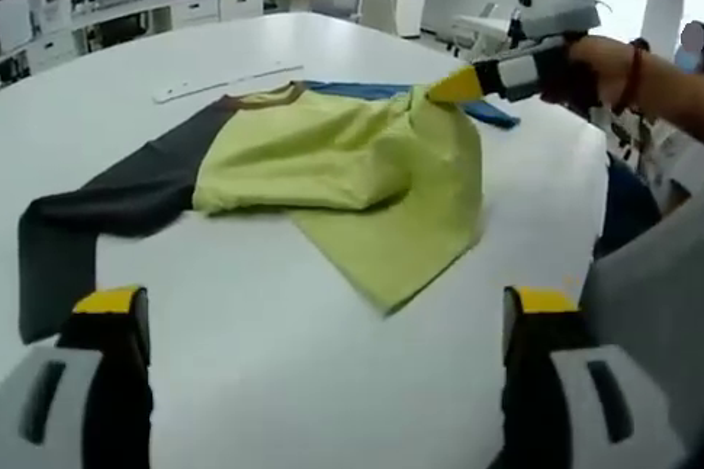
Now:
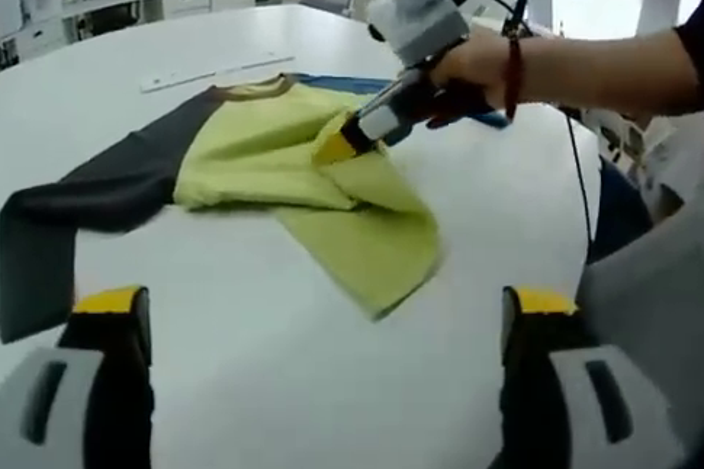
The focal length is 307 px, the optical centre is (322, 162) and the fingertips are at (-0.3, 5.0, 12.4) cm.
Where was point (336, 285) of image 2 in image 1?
[348, 284]
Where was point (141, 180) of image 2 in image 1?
[160, 188]
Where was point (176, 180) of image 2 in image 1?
[194, 187]
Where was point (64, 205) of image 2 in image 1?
[84, 212]
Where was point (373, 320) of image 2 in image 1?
[383, 317]
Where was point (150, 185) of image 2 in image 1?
[169, 193]
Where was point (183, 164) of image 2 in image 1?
[200, 171]
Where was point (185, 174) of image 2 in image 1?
[202, 181]
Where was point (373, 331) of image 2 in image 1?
[383, 328]
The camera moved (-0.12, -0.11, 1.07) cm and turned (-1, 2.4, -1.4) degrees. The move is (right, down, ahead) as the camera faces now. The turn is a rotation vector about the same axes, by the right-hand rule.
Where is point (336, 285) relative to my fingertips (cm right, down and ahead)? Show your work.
Match in image 1: (348, 284)
Lens distortion: small
With the camera's turn undone = (348, 284) rotated by (1, -2.4, 1.4) degrees = (332, 278)
Shift in y = 278 - 285 = -7 px, too small to triangulate
Depth: about 20.4 cm
Right of the camera: about 1.0 cm
Down from the camera: about 8.7 cm
Offset = (right, down, depth) - fingertips = (1.0, 8.7, 20.4) - (-0.3, 5.0, 12.4) = (1.3, 3.7, 8.0) cm
Between the fingers? no
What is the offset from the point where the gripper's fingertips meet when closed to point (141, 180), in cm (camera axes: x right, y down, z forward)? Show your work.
Match in image 1: (160, 188)
Lens distortion: too large to triangulate
Depth: about 25.3 cm
Right of the camera: about -17.0 cm
Down from the camera: about 1.8 cm
Offset = (right, down, depth) - fingertips = (-17.0, 1.8, 25.3) - (-0.3, 5.0, 12.4) = (-16.7, -3.2, 12.9) cm
Between the fingers? no
